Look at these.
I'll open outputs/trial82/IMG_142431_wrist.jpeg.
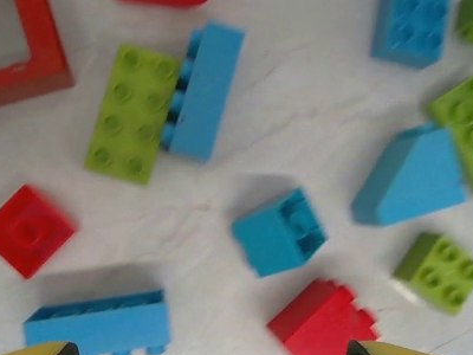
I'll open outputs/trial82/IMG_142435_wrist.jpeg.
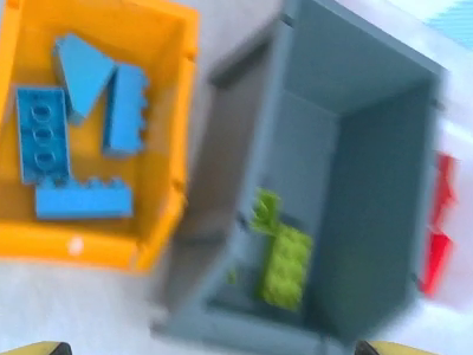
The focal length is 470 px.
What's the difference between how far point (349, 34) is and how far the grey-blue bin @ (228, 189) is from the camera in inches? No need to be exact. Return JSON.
{"result_in": 2}
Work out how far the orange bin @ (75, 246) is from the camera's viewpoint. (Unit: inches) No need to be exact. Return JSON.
{"result_in": 11}
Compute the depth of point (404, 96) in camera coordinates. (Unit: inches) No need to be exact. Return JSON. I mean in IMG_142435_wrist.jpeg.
{"result_in": 16}
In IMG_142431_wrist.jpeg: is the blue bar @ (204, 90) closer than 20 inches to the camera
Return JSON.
{"result": true}
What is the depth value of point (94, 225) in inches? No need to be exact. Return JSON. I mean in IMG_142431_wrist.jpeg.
{"result_in": 9}
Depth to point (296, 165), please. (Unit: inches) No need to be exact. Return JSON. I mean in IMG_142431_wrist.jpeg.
{"result_in": 10}
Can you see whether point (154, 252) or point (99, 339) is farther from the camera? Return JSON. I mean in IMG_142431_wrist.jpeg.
{"result": "point (154, 252)"}
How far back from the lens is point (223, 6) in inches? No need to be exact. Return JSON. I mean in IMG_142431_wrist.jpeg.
{"result_in": 10}
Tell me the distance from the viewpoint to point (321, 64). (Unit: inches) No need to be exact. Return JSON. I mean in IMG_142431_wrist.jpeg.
{"result_in": 10}
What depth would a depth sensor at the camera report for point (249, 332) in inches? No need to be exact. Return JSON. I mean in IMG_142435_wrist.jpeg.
{"result_in": 13}
